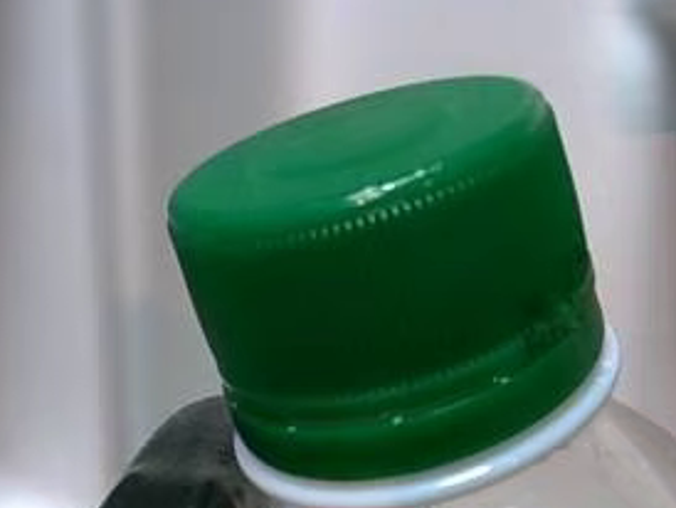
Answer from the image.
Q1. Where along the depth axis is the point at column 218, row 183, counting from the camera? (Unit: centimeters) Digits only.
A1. 7.1

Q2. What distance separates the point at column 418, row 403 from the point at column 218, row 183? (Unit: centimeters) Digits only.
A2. 2.1

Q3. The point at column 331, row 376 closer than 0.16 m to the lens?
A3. yes

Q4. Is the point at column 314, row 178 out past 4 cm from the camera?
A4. yes

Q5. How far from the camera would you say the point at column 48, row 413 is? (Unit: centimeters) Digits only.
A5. 49.0

